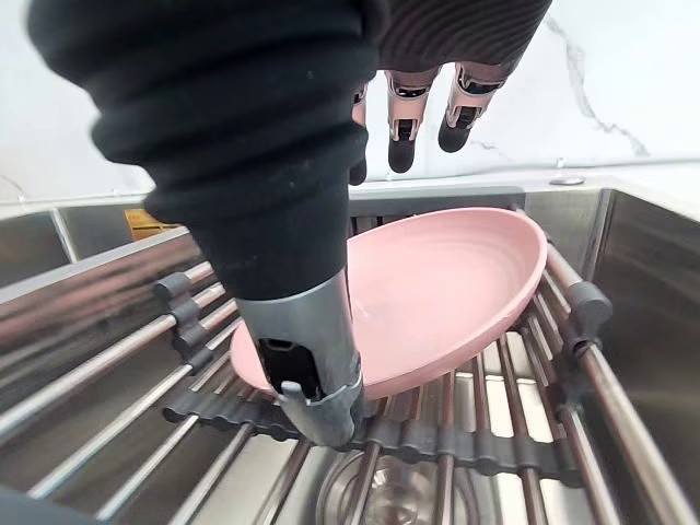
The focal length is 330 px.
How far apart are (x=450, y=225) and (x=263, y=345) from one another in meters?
0.215

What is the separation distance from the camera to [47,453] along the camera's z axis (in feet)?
0.489

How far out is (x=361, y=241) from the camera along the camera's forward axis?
0.285 metres

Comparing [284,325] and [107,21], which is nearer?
[107,21]

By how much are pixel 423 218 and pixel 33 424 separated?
26.6cm

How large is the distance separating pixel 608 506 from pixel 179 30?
124 millimetres

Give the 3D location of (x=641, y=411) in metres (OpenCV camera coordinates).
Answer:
(0.185, 0.084, 0.202)

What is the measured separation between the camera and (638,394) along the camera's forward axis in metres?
0.210

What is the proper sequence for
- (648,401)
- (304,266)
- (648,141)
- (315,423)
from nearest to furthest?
(304,266) → (315,423) → (648,401) → (648,141)

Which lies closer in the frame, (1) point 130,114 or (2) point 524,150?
(1) point 130,114

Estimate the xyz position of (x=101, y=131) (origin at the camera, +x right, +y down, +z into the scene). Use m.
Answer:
(-0.036, -0.021, 0.049)

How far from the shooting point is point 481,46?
7.2cm

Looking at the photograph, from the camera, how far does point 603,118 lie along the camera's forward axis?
36.2 centimetres

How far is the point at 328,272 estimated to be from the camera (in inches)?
2.52

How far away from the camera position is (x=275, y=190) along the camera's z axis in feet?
0.162

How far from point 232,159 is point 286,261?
0.061 ft

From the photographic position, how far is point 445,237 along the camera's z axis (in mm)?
250
